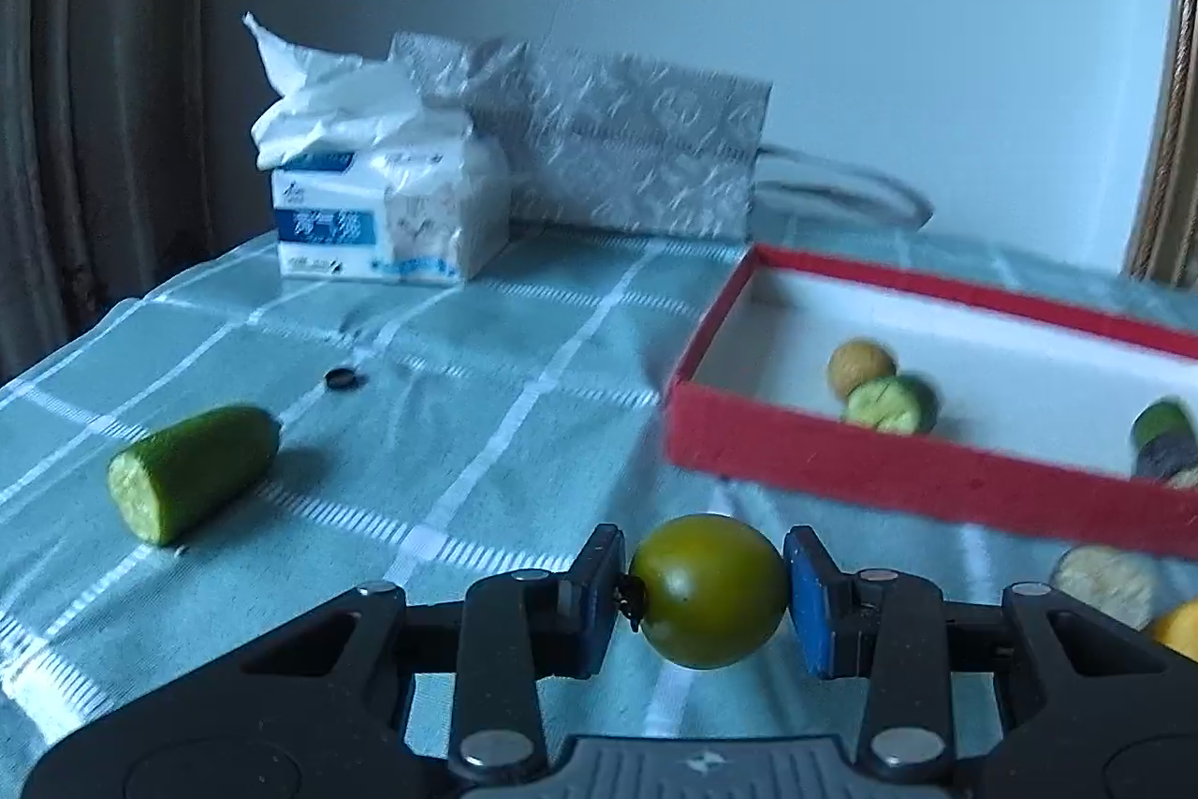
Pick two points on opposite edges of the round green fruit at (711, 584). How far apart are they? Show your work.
Actual span ≈ 3.1 cm
Endpoints: (695, 514), (729, 663)
Span in pixels = √((729 − 695)² + (663 − 514)²) = 153 px
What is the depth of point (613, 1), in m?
0.706
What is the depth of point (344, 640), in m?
0.083
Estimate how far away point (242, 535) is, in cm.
19.1
